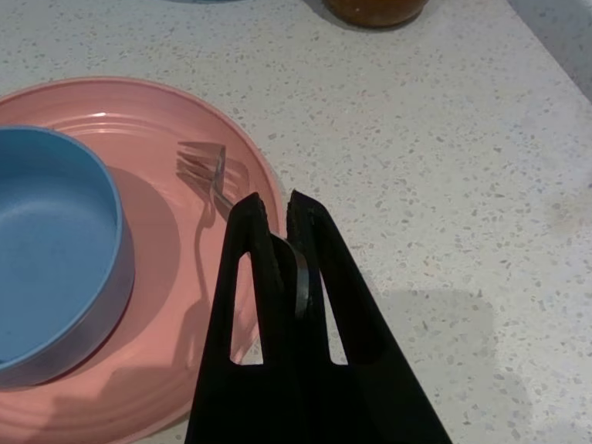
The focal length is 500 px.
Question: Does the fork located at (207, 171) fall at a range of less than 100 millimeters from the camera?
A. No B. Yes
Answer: A

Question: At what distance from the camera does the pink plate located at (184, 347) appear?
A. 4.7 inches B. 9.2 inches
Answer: B

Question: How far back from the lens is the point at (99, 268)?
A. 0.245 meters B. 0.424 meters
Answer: A

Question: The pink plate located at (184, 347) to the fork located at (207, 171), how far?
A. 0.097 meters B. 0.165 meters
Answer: A

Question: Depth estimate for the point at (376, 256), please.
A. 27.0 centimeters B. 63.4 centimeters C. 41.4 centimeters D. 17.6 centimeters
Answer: A

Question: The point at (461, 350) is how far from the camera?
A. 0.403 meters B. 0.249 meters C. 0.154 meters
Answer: B

